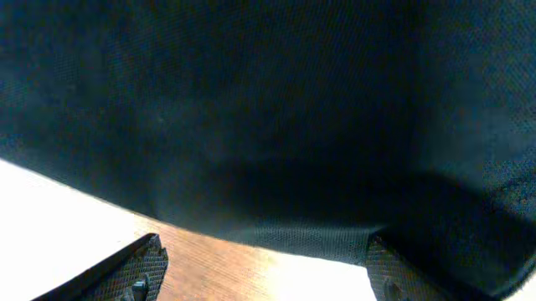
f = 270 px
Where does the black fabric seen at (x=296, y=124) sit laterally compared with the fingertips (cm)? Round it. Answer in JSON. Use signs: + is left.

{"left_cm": -1}

